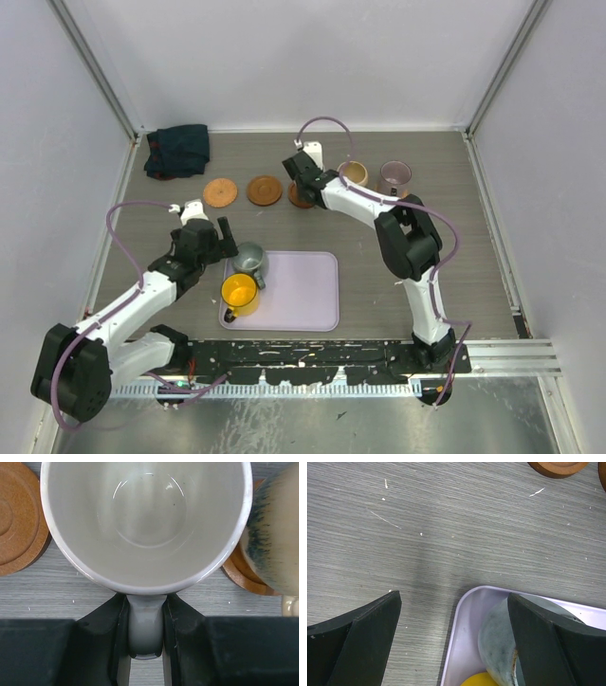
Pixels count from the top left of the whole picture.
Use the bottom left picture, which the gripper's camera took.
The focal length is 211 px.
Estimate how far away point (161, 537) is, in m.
0.14
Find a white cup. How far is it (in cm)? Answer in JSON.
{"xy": [145, 504], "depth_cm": 14.4}
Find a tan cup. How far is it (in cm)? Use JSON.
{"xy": [294, 536], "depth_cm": 11.0}
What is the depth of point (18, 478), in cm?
17.8
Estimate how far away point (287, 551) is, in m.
0.12
